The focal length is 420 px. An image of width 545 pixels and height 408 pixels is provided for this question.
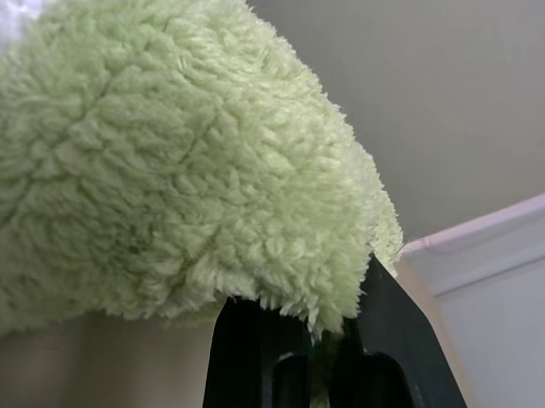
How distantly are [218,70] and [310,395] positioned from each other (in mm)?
53

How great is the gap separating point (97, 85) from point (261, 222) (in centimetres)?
3.3

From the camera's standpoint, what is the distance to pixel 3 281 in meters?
0.07

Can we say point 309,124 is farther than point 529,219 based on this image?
No

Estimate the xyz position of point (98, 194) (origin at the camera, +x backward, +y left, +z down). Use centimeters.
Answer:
(-6.1, 2.7, -0.1)

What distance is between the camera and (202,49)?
0.213 feet

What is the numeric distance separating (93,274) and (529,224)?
98.6 centimetres

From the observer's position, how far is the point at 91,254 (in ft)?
0.21

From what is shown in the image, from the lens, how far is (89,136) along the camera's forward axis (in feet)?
0.20

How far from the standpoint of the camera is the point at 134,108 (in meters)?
0.06

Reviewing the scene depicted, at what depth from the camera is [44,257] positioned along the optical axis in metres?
0.07

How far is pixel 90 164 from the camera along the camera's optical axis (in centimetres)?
6.1

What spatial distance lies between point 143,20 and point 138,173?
2.5 centimetres

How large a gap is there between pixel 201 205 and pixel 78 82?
0.03 metres

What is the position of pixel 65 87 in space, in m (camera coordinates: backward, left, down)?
(-0.062, 0.032, -0.018)

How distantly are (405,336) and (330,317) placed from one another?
0.01 metres

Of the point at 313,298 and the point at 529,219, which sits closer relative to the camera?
the point at 313,298

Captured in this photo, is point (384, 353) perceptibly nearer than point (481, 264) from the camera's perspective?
Yes

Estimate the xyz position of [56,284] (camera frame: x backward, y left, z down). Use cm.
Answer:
(-6.8, 3.7, 1.4)

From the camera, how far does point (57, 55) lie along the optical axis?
0.207ft

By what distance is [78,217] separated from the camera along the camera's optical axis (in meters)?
0.06
